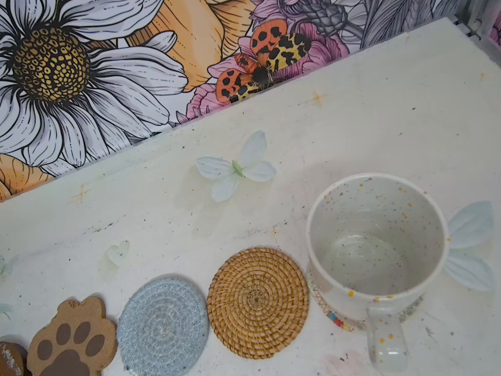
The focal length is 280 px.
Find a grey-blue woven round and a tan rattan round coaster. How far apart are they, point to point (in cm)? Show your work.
Grey-blue woven round: at (163, 325), depth ≈ 30.3 cm
Tan rattan round coaster: at (259, 287), depth ≈ 29.7 cm
Gap in the image plane ≈ 10.9 cm
Depth gap = 30.3 - 29.7 = 0.6 cm
Straight-line distance = √(gap in the image plane² + depth gap²) = √(10.9² + 0.6²) = 10.9 cm
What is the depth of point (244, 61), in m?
0.420
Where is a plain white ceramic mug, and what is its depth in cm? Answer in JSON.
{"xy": [376, 229], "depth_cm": 26.6}
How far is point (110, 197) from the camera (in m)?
0.415
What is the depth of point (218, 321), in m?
0.292
